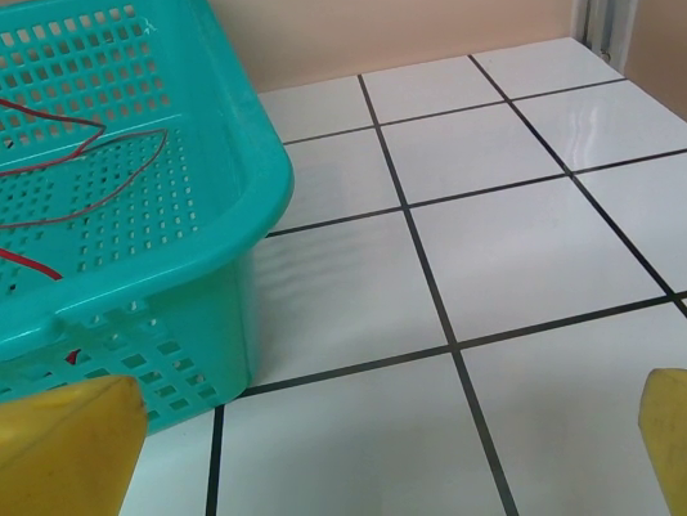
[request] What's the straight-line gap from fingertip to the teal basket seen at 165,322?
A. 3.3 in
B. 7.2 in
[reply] A
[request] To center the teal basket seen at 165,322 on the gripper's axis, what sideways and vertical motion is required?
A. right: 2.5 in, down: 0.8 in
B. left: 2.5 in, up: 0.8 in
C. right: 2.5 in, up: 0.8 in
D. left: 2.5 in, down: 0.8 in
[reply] D
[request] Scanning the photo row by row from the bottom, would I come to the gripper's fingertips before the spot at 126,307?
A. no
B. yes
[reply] B
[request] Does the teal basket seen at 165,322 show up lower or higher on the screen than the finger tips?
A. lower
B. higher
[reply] B
